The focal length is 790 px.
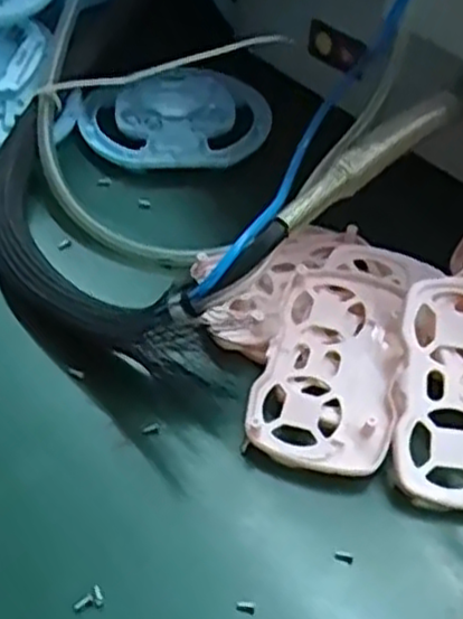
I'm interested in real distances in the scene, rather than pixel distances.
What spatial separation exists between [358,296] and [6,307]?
6.07 inches

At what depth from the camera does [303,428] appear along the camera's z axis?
0.990 ft

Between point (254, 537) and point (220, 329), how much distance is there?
0.092 metres

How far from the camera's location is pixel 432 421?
0.296m

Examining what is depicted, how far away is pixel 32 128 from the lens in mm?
418

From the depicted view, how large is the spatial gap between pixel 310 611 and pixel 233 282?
0.124m

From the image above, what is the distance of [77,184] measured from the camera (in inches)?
16.15

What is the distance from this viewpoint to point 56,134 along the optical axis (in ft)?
1.420

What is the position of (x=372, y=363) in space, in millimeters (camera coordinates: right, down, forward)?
(56, 22, 316)

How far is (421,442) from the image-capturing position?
0.294 metres

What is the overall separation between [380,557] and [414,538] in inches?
0.61

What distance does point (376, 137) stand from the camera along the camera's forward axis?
12.67 inches

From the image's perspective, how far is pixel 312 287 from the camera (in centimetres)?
34.0

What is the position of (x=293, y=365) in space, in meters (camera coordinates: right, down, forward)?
(0.025, 0.023, 0.318)

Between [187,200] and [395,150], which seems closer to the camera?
[395,150]

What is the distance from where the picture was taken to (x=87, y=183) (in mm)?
413

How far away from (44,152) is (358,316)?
19.1 cm

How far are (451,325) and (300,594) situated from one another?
118 millimetres

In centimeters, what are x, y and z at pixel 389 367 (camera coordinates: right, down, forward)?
(6.2, 2.3, 31.2)
